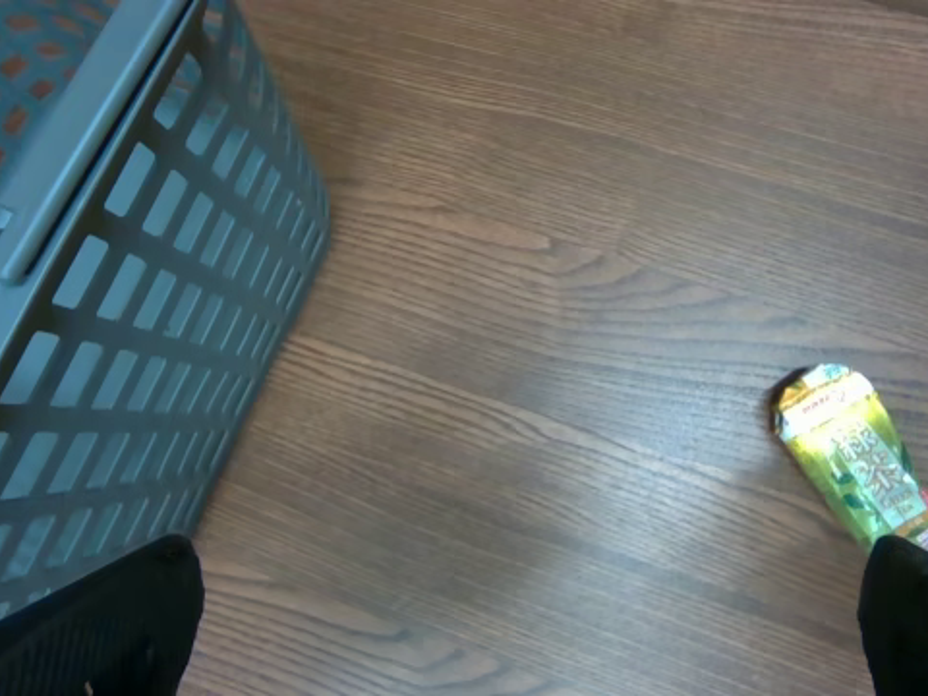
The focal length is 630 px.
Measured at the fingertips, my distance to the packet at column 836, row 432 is 14 in.
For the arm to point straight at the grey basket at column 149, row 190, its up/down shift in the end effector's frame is 1 in up.
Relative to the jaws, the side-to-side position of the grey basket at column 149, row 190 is 5 in to the left.
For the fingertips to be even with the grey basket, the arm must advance 6 in.
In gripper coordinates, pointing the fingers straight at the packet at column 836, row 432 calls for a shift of 8 in to the right and 6 in down.
